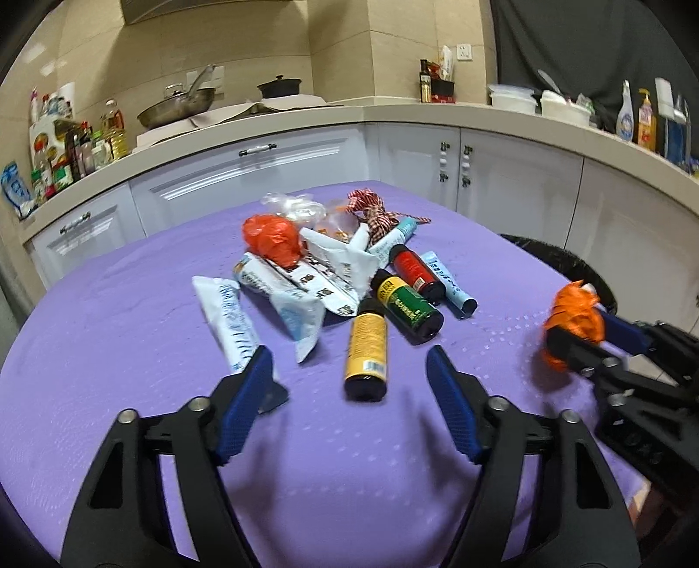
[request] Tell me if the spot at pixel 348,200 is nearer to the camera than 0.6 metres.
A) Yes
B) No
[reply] A)
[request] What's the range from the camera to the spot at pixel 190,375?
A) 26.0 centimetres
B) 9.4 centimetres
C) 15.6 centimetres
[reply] C)
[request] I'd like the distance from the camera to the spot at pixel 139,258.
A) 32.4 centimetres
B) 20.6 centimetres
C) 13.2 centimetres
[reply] A)
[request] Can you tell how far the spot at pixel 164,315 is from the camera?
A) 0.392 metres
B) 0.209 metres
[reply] B)
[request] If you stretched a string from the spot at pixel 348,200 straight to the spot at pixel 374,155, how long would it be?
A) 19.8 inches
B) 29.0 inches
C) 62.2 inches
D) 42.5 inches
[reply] B)
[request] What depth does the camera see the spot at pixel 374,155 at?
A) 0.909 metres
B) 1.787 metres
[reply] A)
